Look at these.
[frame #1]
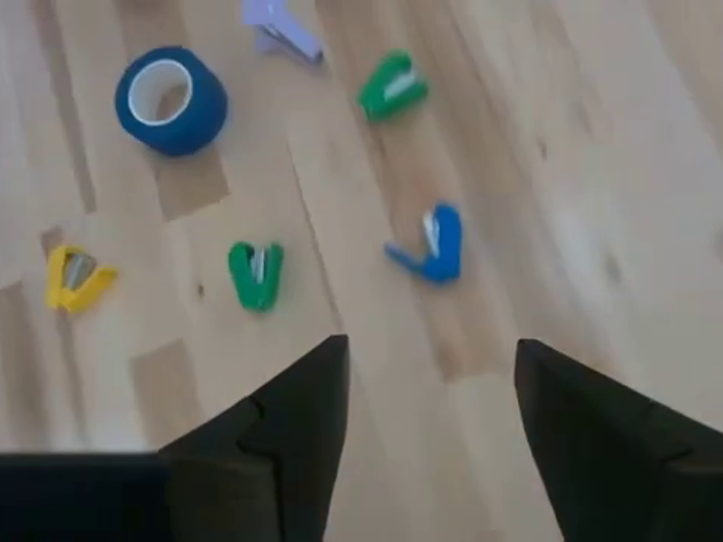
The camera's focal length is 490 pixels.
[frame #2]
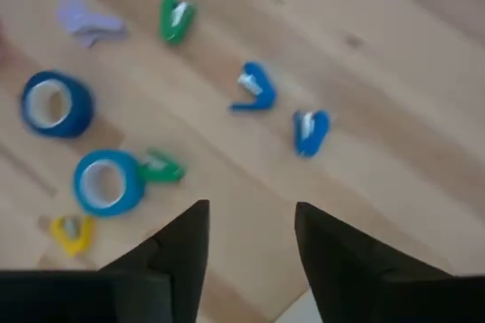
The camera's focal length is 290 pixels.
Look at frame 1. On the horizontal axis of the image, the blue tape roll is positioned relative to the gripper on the left.
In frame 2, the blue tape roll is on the left.
